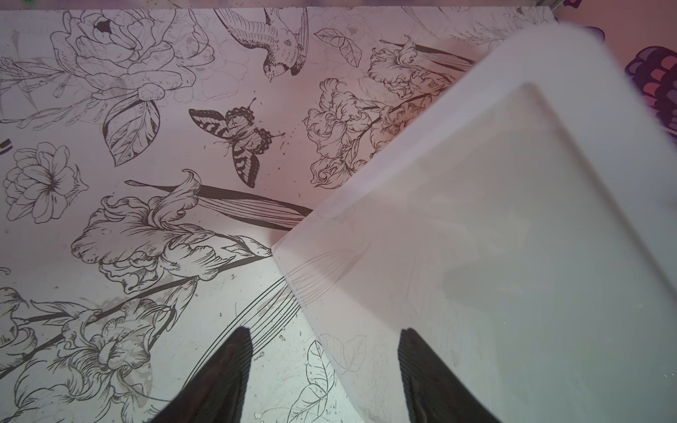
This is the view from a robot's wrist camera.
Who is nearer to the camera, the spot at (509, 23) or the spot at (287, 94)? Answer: spot at (287, 94)
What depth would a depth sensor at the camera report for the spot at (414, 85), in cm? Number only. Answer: 32.1
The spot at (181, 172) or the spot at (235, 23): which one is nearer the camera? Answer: spot at (181, 172)
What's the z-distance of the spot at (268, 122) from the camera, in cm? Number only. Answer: 25.9
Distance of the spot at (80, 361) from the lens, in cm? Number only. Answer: 18.0
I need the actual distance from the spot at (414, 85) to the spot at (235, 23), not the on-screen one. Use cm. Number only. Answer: 23.3
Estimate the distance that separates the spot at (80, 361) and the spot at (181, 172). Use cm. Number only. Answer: 15.7
